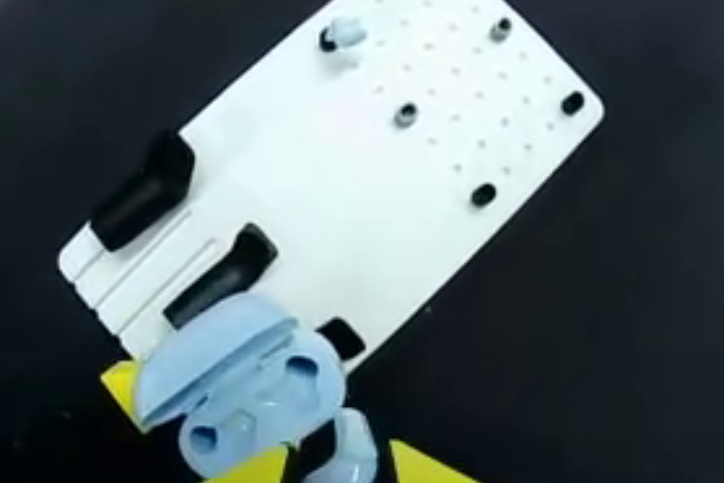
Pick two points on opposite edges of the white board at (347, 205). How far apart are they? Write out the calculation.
Real size ~ 15.8 cm
Edge pixels: (231, 86), (434, 294)
Apparent size = sqrt((434 - 231)**2 + (294 - 86)**2) = 291 px
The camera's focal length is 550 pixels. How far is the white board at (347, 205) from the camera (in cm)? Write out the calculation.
Distance from the camera = focal length * real size / apparent size = 550 * 15.8 / 291 = 29.9 cm
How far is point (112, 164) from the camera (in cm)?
28.6
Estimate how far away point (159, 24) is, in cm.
29.3
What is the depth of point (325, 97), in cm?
29.0
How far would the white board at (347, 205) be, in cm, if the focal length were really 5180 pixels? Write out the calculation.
Distance from the camera = focal length * real size / apparent size = 5180 * 15.8 / 291 = 281.3 cm
